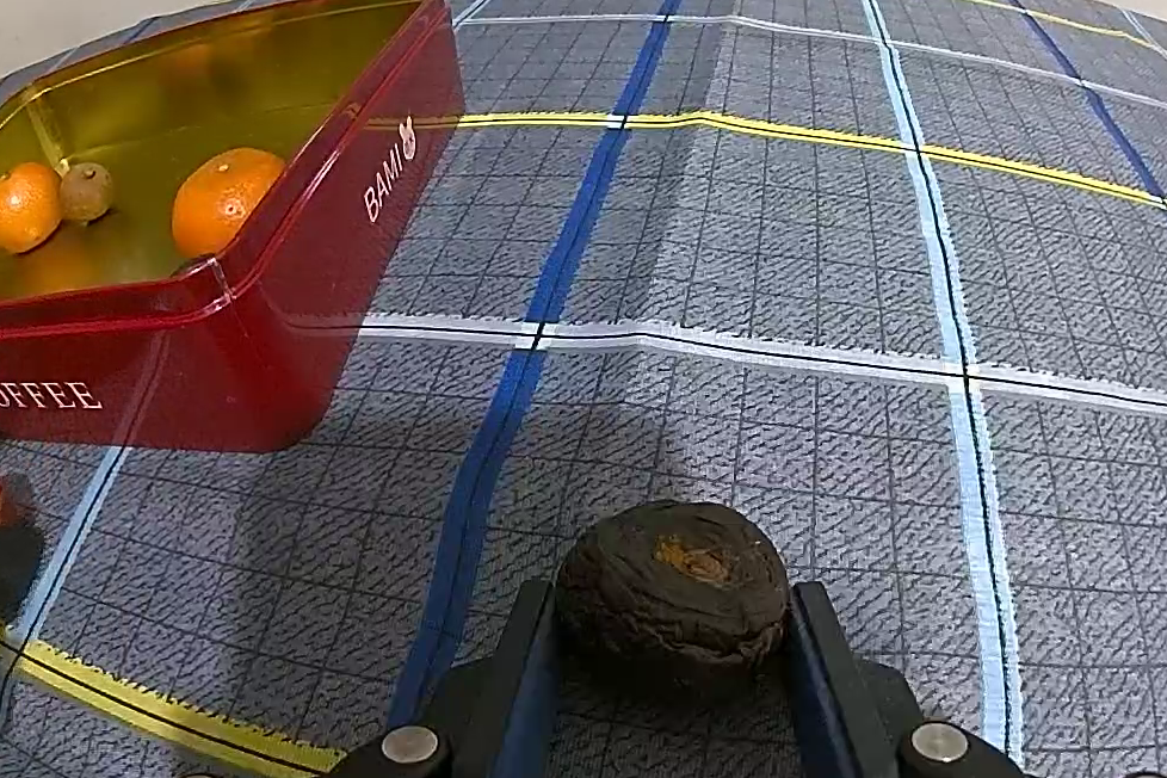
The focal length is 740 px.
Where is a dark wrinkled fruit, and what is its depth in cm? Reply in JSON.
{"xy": [671, 597], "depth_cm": 10.5}
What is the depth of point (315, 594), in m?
0.131
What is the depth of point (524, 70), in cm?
27.8
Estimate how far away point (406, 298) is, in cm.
18.6
